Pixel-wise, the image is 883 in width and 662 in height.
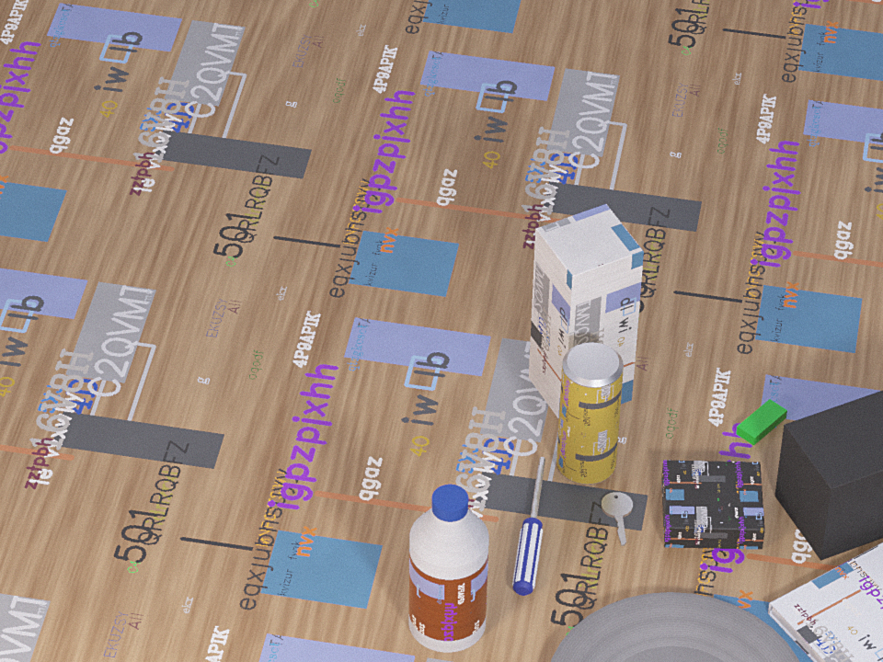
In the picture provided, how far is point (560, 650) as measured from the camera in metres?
2.81

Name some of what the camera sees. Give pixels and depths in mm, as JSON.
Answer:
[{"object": "bottle", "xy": [448, 573], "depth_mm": 2756}, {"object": "box", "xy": [583, 296], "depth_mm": 2902}]

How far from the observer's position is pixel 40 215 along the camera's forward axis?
3.19 metres

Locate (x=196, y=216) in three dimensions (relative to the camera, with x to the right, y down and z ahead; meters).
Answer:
(-0.234, -0.109, 3.197)

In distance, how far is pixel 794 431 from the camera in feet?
9.46

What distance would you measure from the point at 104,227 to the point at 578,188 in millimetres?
457

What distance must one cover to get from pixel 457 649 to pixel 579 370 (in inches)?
10.31

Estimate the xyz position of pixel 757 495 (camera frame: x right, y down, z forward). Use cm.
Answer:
(27.6, 14.3, 292.3)

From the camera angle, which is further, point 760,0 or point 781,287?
point 760,0

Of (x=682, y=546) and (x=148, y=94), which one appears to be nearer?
(x=682, y=546)

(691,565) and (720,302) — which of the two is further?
(720,302)

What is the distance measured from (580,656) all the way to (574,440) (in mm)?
209

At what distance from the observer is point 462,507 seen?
273.1cm

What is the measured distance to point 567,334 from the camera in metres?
2.93

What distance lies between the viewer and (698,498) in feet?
9.58

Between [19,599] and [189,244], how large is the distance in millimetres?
454

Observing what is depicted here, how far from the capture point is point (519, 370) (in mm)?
3061

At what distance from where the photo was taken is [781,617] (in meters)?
2.85
